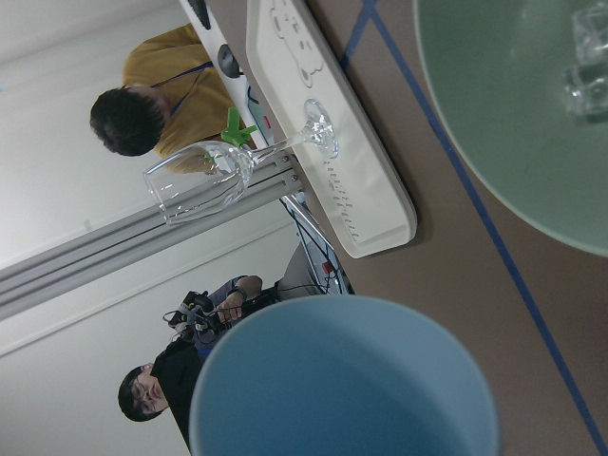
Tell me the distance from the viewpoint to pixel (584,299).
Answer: Looks like 24.4 cm.
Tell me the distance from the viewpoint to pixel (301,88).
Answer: Looks like 56.3 cm.
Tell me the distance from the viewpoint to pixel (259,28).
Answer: Looks like 61.9 cm.
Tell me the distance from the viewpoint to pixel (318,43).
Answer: Looks like 45.0 cm.
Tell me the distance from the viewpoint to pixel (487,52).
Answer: Looks like 18.7 cm.
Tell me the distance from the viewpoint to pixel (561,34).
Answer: Looks like 17.9 cm.
